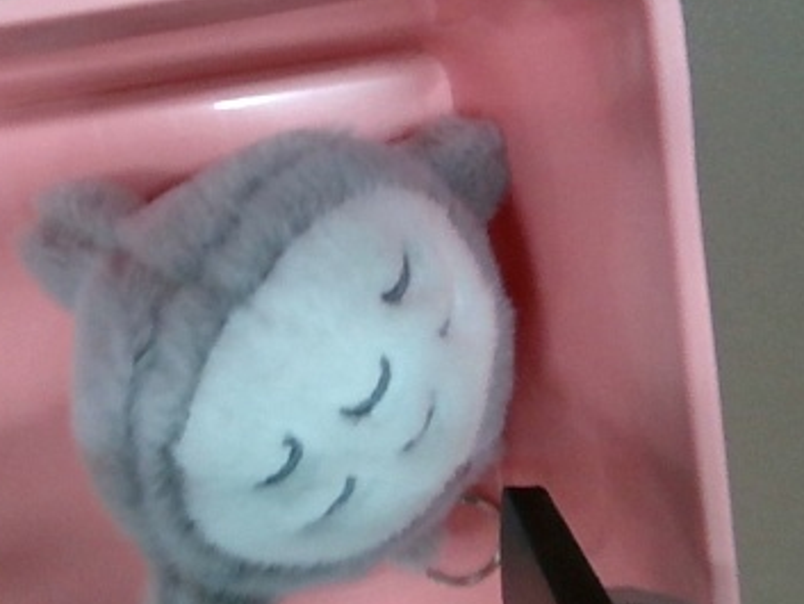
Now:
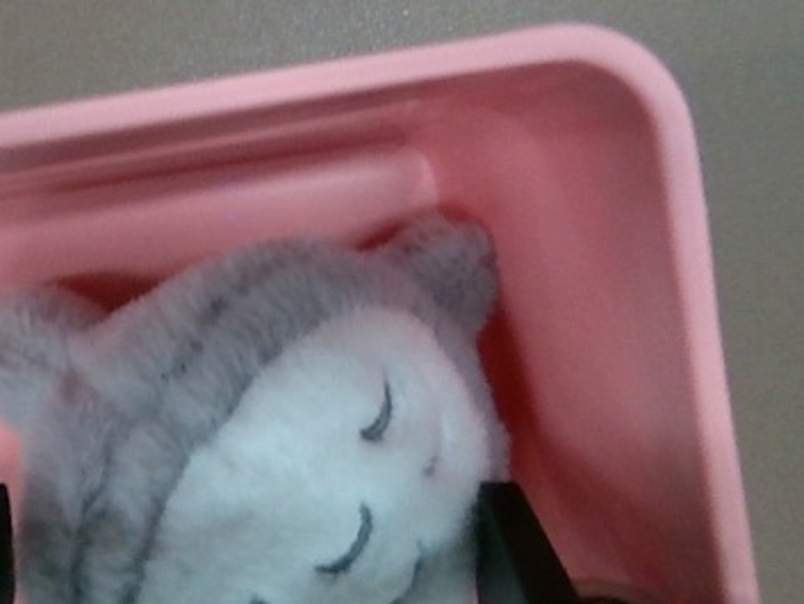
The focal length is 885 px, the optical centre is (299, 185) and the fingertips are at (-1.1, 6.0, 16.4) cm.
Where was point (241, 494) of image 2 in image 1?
[275, 346]
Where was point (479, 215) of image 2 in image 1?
[491, 112]
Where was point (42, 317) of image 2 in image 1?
[89, 205]
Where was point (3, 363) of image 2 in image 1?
[54, 246]
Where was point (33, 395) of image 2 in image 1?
[84, 271]
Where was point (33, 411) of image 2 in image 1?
[85, 283]
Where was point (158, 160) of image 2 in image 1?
[193, 62]
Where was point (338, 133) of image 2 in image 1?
[361, 40]
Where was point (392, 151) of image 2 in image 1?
[411, 58]
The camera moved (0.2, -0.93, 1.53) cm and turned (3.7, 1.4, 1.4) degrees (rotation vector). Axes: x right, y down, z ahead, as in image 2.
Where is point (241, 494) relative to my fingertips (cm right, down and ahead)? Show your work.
In image 1: (275, 346)
Lens distortion: small
Without the rotation = (275, 346) rotated by (-3.7, -1.4, -1.4) degrees = (258, 407)
Shift in y = 407 - 494 = -87 px
Pixels from centre = 407 - 185 = 222 px
Depth = (focal length * move down - pixels from centre * move ahead) / shift = (885 * (-0.93) - 222 * 1.53) / (-87) = (-823.05 - 339.66) / (-87) = -1162.71 / (-87) = 13.4 cm
Right of the camera = (x - centre x) * depth / focal length = (241 - 299) * 13.4 / 885 = -0.9 cm
Down from the camera = (y - centre y) * depth / focal length = (494 - 185) * 13.4 / 885 = 4.7 cm
Offset = (right, down, depth) - fingertips = (-0.9, 4.7, 13.4) - (-1.1, 6.0, 16.4) = (0.2, -1.3, -3.0) cm
Between the fingers? maybe
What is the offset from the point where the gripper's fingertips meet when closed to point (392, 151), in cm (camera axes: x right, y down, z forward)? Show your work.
In image 1: (411, 58)
Lens distortion: small
Without the rotation = (411, 58) rotated by (-3.7, -1.4, -1.4) degrees = (386, 114)
Shift in y = 114 - 151 = -37 px
Pixels from centre = 114 - 185 = -71 px
Depth = (focal length * move down - pixels from centre * move ahead) / shift = (885 * (-0.93) - (-71) * 1.53) / (-37) = (-823.05 - (-108.63)) / (-37) = -714.42 / (-37) = 19.3 cm
Right of the camera = (x - centre x) * depth / focal length = (392 - 299) * 19.3 / 885 = 2.0 cm
Down from the camera = (y - centre y) * depth / focal length = (151 - 185) * 19.3 / 885 = -0.7 cm
Offset = (right, down, depth) - fingertips = (2.0, -0.7, 19.3) - (-1.1, 6.0, 16.4) = (3.1, -6.7, 2.9) cm
Between the fingers? no
